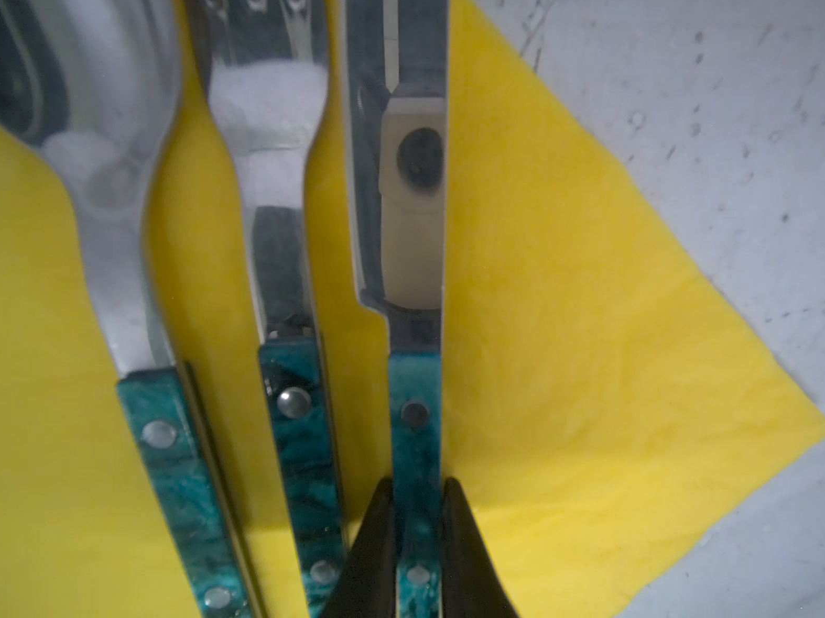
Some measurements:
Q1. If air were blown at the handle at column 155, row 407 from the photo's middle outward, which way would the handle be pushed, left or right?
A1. Left

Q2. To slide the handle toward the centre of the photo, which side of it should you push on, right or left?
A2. Left

